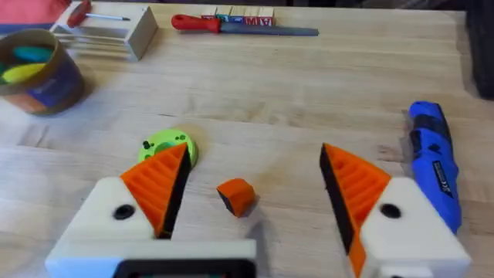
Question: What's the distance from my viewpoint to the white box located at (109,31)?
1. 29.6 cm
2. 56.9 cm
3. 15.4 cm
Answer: 2

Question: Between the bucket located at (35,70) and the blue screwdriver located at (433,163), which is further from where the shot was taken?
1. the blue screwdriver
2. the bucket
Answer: 2

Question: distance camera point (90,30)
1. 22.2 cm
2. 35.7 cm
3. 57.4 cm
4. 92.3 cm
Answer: 3

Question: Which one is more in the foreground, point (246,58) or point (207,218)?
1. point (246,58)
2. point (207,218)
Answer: 2

